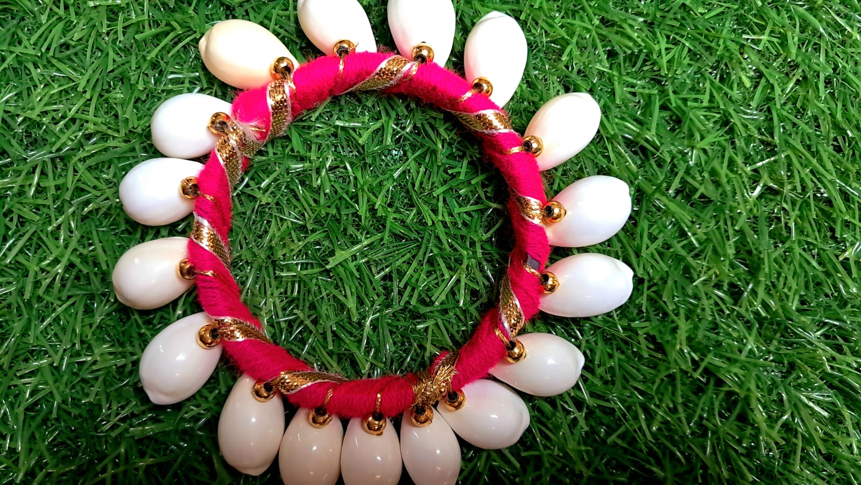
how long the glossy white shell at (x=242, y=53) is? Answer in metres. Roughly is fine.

0.02 meters

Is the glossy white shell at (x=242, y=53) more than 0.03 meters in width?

No

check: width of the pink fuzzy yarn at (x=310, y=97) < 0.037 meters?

No

